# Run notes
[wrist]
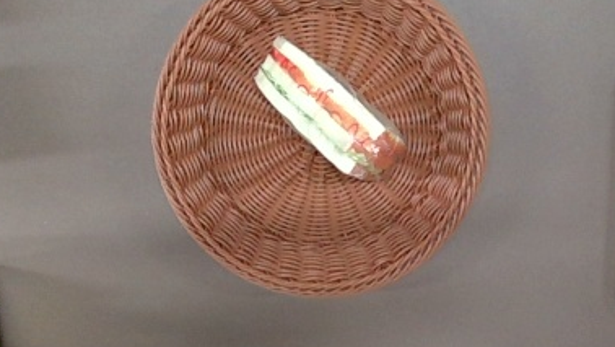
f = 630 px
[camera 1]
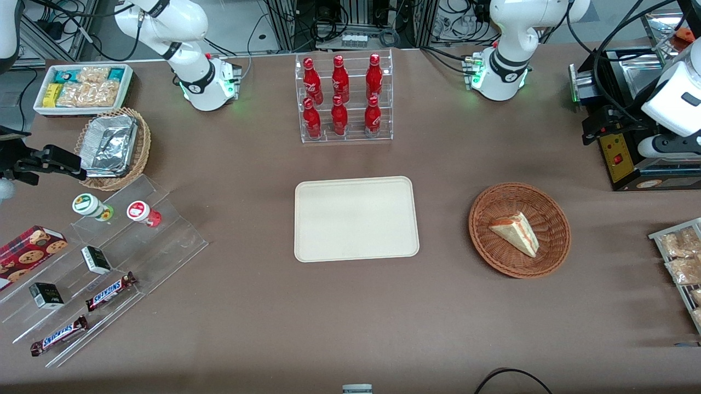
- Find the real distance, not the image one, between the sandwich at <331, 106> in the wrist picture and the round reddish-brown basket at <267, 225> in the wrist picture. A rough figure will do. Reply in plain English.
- Around 16 cm, point to point.
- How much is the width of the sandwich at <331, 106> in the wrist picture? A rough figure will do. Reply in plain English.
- Close to 5 cm.
